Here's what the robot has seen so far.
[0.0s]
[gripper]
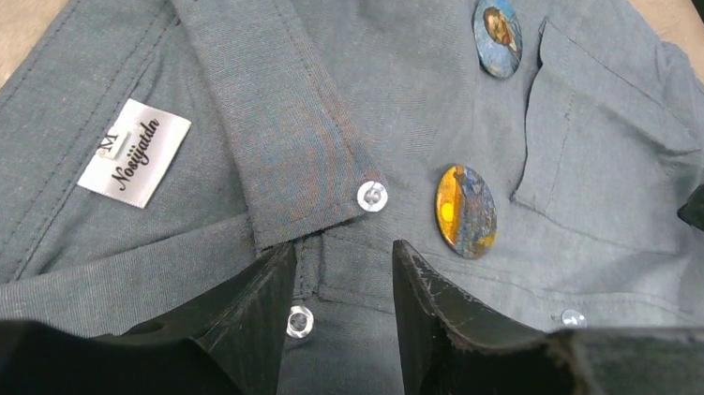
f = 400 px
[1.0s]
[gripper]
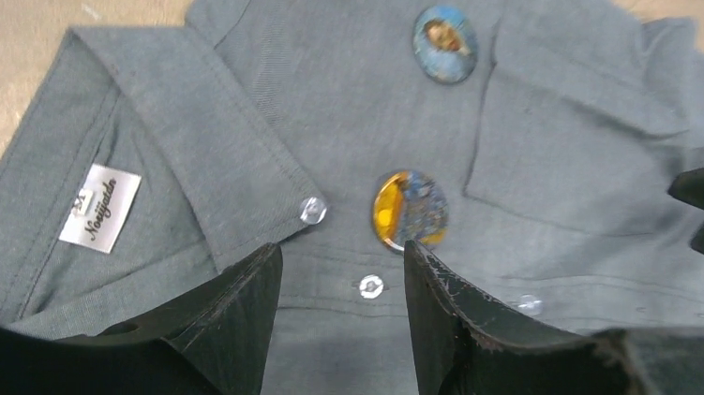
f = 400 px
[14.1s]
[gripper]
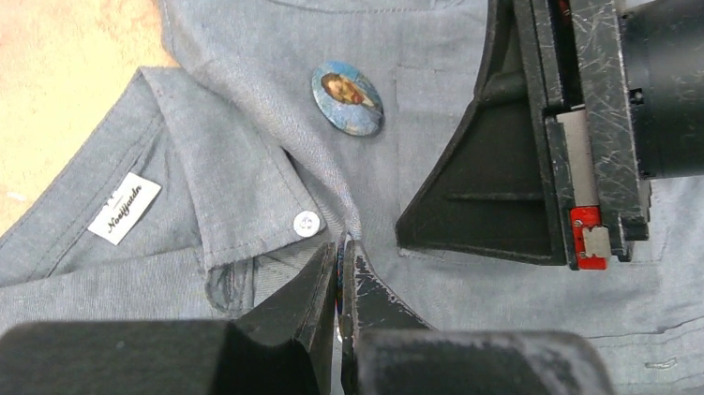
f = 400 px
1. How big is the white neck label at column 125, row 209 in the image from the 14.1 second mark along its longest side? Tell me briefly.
Probably 3.2 centimeters.
